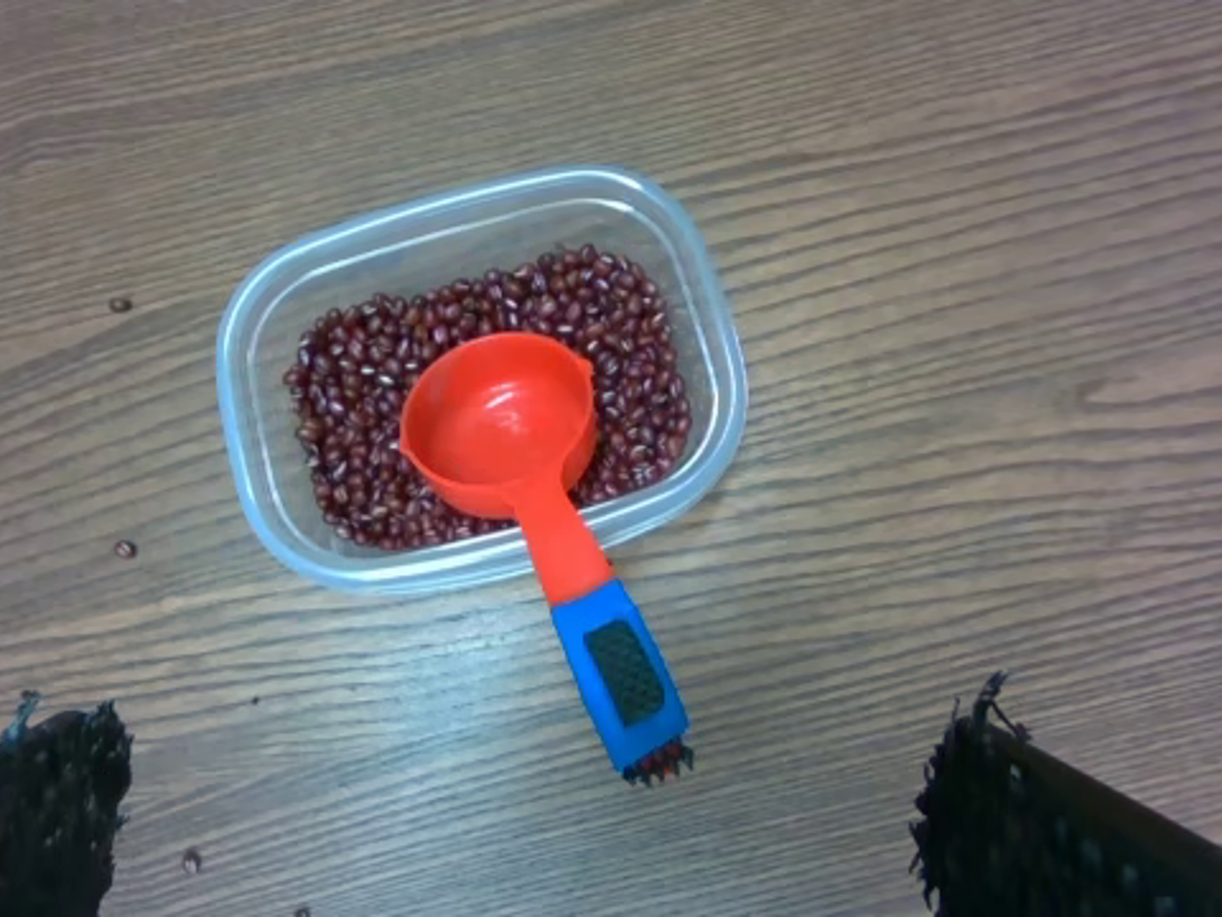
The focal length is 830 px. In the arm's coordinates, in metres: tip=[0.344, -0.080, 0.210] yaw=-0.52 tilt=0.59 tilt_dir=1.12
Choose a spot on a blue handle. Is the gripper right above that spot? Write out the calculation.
Blue handle: pixel (619, 673)
Where the gripper would land: (560, 663)
Error right in the picture: about 0.015 m
Error up in the picture: about -0.002 m
Picture right, in the arm's axes = (cos(yaw), sin(yaw)) = (cos(-0.52), sin(-0.52)) = (0.868, -0.497)
Picture up, in the arm's axes = (-sin(yaw), cos(yaw)) = (0.497, 0.868)
Move = error right * picture right + error up * picture up = 0.015 * (0.868, -0.497) + (-0.002) * (0.497, 0.868) = (0.012, -0.009) m
New position = tip + move = (0.344, -0.080) + (0.012, -0.009) = (0.356, -0.089) m
Distance to move = sqrt(0.012^2 + (-0.009)^2) = 0.015 m
Lined up (within 0.02 m)? 0.015 < 0.02, so yes
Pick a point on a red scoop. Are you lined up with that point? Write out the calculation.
Red scoop: pixel (505, 431)
Where the gripper would land: (560, 663)
Error right in the picture: about -0.021 m
Error up in the picture: about 0.073 m
Picture right, in the arm's axes = (cos(yaw), sin(yaw)) = (cos(-0.52), sin(-0.52)) = (0.868, -0.497)
Picture up, in the arm's axes = (-sin(yaw), cos(yaw)) = (0.497, 0.868)
Move = error right * picture right + error up * picture up = -0.021 * (0.868, -0.497) + 0.073 * (0.497, 0.868) = (0.018, 0.074) m
New position = tip + move = (0.344, -0.080) + (0.018, 0.074) = (0.362, -0.006) m
Distance to move = sqrt(0.018^2 + 0.074^2) = 0.076 m
Lined up (within 0.02 m)? 0.076 >= 0.02, so no
